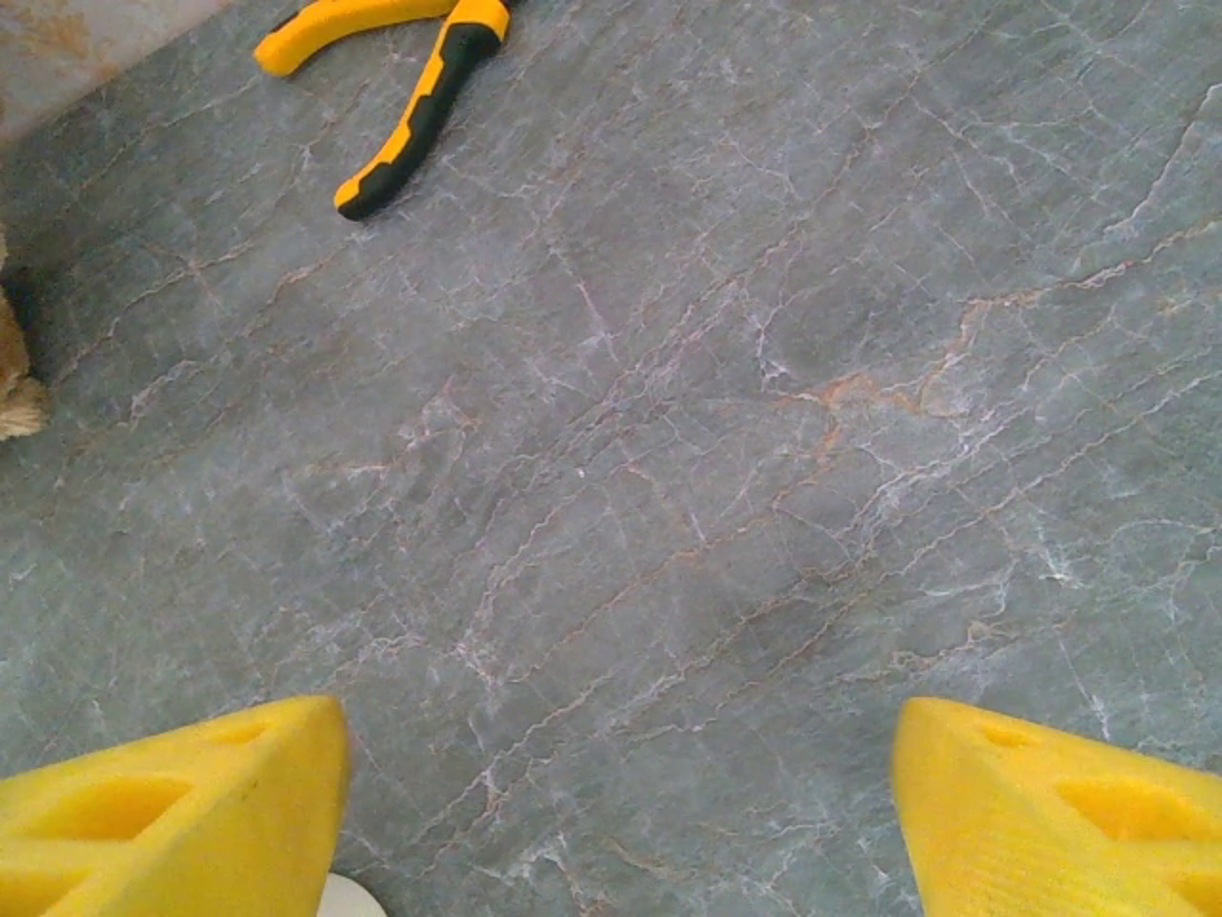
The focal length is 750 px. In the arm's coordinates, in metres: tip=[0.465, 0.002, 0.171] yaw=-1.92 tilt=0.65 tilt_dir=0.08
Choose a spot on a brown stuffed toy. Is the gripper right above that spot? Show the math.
Brown stuffed toy: at (23, 396)
Going straight down, the gripper lands at: (764, 623)
Offset right in the picture ≈ -0.308 m
Offset up in the picture ≈ 0.088 m
Picture right, in the arm's axes = (cos(yaw), sin(yaw)) = (cos(-1.92), sin(-1.92)) = (-0.342, -0.940)
Picture up, in the arm's axes = (-sin(yaw), cos(yaw)) = (0.940, -0.342)
Move = offset right · picture right + offset up · picture up = -0.308 · (-0.342, -0.940) + 0.088 · (0.940, -0.342) = (0.188, 0.259) m
New position = tip + move = (0.465, 0.002) + (0.188, 0.259) = (0.653, 0.261) m
Distance to move = √(0.188² + 0.259²) = 0.320 m
Lined up (within 0.02 m)? 0.320 ≥ 0.02, so no
